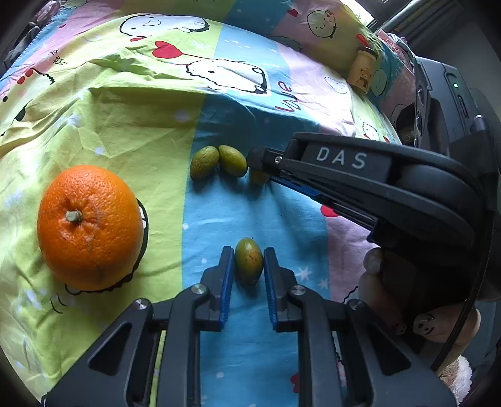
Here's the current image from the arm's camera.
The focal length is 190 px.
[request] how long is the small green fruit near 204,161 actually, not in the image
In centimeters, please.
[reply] I'd guess 2.8cm.
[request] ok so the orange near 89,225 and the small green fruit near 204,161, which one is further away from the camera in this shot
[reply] The small green fruit, by depth.
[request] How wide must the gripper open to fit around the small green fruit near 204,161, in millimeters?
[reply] I'd put it at 18mm.
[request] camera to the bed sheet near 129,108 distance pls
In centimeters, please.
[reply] 11.0cm from the camera.
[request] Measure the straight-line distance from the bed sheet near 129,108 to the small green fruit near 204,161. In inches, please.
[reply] That's roughly 3.0in.
